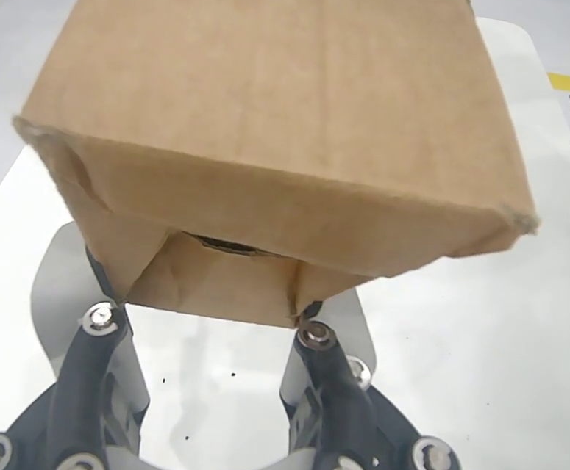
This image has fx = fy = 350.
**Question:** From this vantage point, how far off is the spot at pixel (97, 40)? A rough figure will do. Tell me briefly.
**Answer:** The scene depth at the spot at pixel (97, 40) is 5cm.

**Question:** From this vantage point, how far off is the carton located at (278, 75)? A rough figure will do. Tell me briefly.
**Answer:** The scene depth at the carton located at (278, 75) is 6cm.

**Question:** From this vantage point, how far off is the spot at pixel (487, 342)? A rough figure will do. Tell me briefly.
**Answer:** The scene depth at the spot at pixel (487, 342) is 30cm.

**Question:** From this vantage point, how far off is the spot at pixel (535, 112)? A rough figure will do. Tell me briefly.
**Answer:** The scene depth at the spot at pixel (535, 112) is 46cm.

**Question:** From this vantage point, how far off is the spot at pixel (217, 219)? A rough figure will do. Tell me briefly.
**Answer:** The scene depth at the spot at pixel (217, 219) is 6cm.

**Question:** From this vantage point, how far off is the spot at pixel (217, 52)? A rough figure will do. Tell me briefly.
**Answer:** The scene depth at the spot at pixel (217, 52) is 6cm.

